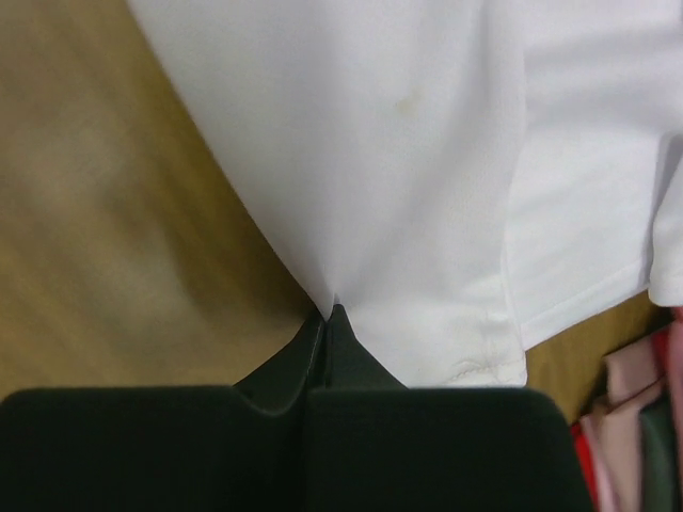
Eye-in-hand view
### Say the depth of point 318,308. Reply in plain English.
Looks like 14.9 cm.

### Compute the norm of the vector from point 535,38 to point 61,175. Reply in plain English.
Approximately 13.7 cm.

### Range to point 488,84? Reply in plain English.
The camera is 12.7 cm from point 488,84.

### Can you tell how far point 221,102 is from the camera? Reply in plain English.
Roughly 11.0 cm from the viewpoint.

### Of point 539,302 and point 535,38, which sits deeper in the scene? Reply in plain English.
Probably point 539,302.

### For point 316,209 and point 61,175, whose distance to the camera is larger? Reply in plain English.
My answer is point 316,209.

